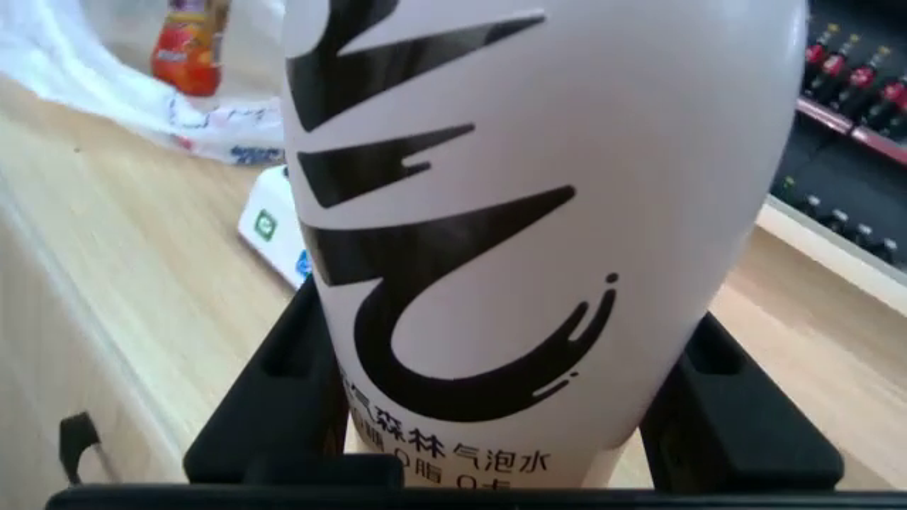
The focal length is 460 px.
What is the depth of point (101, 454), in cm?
27.6
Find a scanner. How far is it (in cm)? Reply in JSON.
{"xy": [277, 233], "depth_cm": 31.9}
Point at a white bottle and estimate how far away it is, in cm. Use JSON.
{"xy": [551, 242], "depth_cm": 5.6}
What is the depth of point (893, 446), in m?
0.456
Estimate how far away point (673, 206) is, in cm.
5.6
